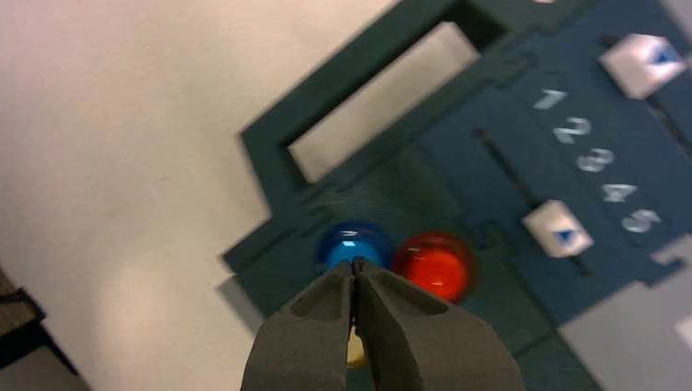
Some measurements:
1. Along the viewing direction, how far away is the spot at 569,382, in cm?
16.2
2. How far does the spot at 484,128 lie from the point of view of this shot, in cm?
15.4
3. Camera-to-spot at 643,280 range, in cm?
15.5
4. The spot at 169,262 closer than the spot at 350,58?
No.
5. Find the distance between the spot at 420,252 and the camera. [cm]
15.6
